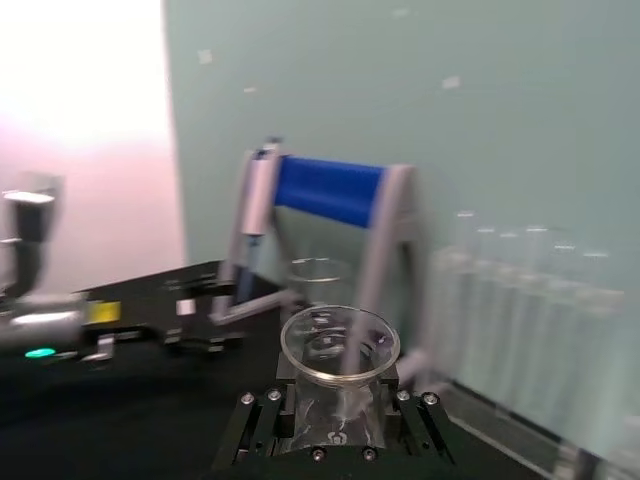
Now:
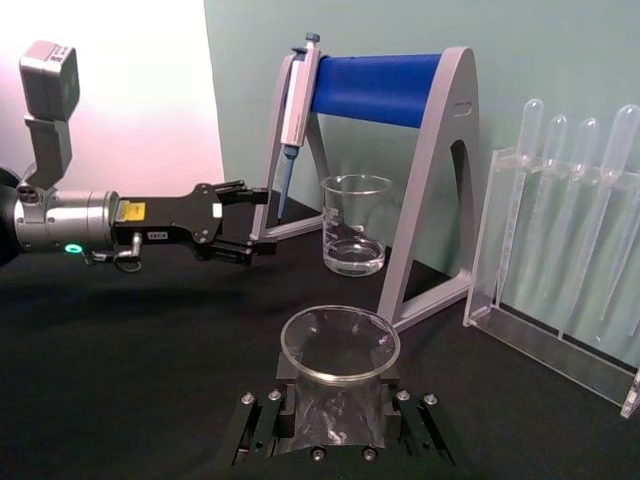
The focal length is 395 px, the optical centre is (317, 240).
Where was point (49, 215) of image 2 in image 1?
[18, 322]
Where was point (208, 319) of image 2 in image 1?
[173, 412]
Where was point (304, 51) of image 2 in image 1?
[264, 152]
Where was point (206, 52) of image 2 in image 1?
[169, 129]
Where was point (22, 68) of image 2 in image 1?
[6, 200]
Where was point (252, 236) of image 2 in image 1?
[212, 316]
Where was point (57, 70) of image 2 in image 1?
[41, 201]
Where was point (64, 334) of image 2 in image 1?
[17, 439]
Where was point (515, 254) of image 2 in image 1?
[460, 336]
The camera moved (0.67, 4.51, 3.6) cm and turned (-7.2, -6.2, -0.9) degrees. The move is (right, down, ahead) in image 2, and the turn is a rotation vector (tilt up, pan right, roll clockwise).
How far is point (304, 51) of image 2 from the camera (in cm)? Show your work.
Same point in image 1: (264, 152)
Lens distortion: small
Without the rotation = (264, 152) rotated by (7.2, 6.2, 0.9) degrees = (308, 99)
Disparity in y = 99 - 51 = 48 px
Pixels from centre = 99 - 240 = -141 px
Depth = (focal length * move down - pixels from centre * move ahead) / disparity = (395 * 4.51 - (-141) * 3.6) / 48 = (1781.45 - (-507.6)) / 48 = 2289.05 / 48 = 47.7 cm
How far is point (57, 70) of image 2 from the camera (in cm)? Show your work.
Same point in image 1: (41, 201)
Lens distortion: small
Without the rotation = (41, 201) rotated by (7.2, 6.2, 0.9) degrees = (97, 150)
Disparity in y = 150 - 70 = 80 px
Pixels from centre = 150 - 240 = -90 px
Depth = (focal length * move down - pixels from centre * move ahead) / disparity = (395 * 4.51 - (-90) * 3.6) / 80 = (1781.45 - (-324)) / 80 = 2105.45 / 80 = 26.3 cm
